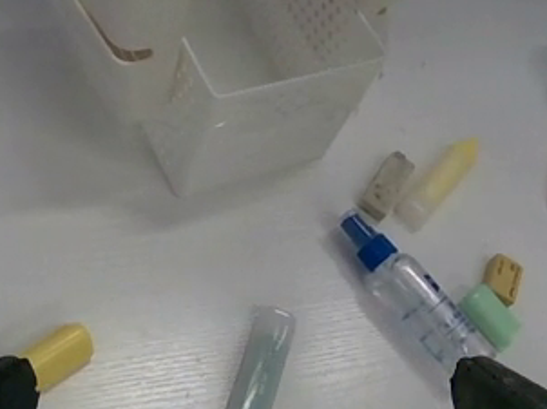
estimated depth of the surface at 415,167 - 20.8 in
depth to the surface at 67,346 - 14.3 in
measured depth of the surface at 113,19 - 13.7 in
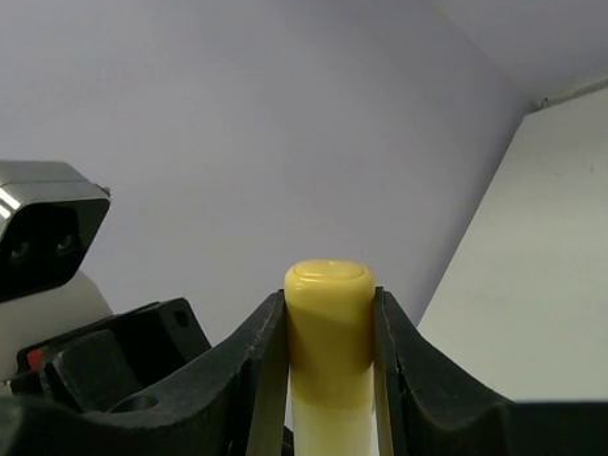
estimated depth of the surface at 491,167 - 29.9 in
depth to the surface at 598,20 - 24.1 in
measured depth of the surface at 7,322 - 6.8 in
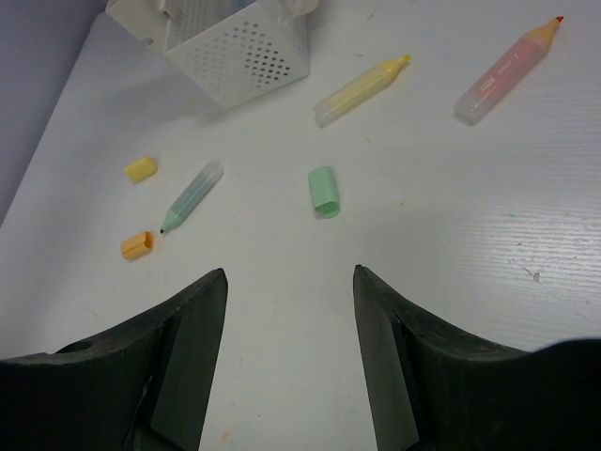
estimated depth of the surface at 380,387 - 3.9 in
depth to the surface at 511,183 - 10.7 in
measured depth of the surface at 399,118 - 13.2 in
